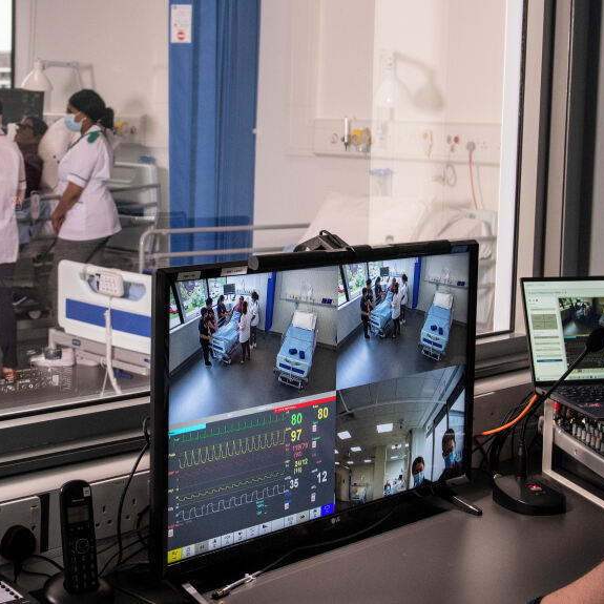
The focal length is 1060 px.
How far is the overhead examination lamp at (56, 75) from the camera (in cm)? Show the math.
Edges: (21, 80), (93, 83)
Physical span across the view ≈ 21.2 cm
Span in pixels = √((93 − 21)² + (83 − 80)²) = 72 px
Distance from the camera = focal length × physical span / span in pixels = 1060 × 21.2 / 72 = 312.1 cm
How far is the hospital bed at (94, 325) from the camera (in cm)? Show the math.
Edges: (101, 266), (101, 365)
Physical span across the view ≈ 25.9 cm
Span in pixels = 365 − 266 = 99 px
Distance from the camera = focal length × physical span / span in pixels = 1060 × 25.9 / 99 = 277.3 cm
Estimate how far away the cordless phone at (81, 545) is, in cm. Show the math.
Edges: (73, 480), (82, 595)
Physical span across the view ≈ 15.9 cm
Span in pixels = √((82 − 73)² + (595 − 480)²) = 115 px
Distance from the camera = focal length × physical span / span in pixels = 1060 × 15.9 / 115 = 146.6 cm
